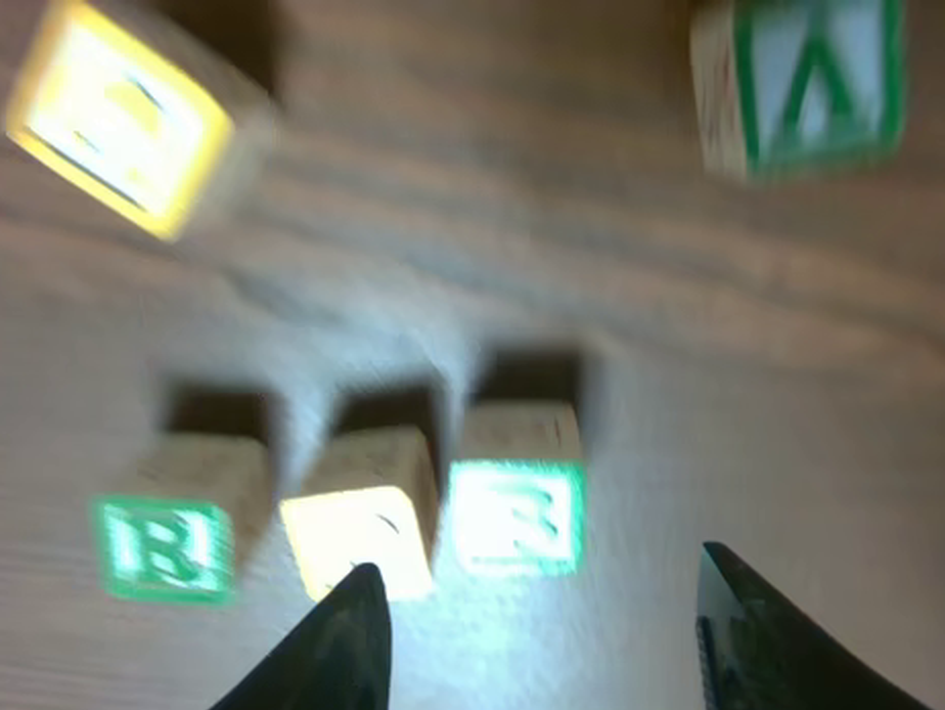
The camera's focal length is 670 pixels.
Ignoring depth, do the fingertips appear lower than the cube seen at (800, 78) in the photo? yes
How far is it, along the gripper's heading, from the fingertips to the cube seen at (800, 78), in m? roughly 0.058 m
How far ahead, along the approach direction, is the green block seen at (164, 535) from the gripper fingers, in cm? roughly 5.1 cm
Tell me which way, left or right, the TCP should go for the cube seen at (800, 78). right
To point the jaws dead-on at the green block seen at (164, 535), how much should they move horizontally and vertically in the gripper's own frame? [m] 0.084 m to the left, 0.029 m down
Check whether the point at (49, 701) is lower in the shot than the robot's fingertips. yes
